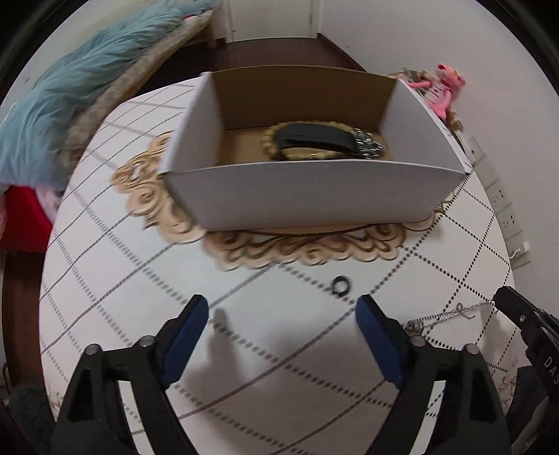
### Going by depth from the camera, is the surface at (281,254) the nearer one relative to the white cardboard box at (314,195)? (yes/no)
no

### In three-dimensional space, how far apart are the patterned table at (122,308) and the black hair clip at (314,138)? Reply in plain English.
Roughly 18.7 centimetres in a straight line.

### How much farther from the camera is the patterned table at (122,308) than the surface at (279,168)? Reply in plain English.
Depth difference is 3.7 centimetres.

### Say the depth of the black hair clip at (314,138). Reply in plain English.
About 11.9 centimetres from the camera.

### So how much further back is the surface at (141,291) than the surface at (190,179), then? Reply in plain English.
Around 4.2 centimetres deeper.

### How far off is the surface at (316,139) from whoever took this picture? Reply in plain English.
The surface at (316,139) sits about 11.9 centimetres away.

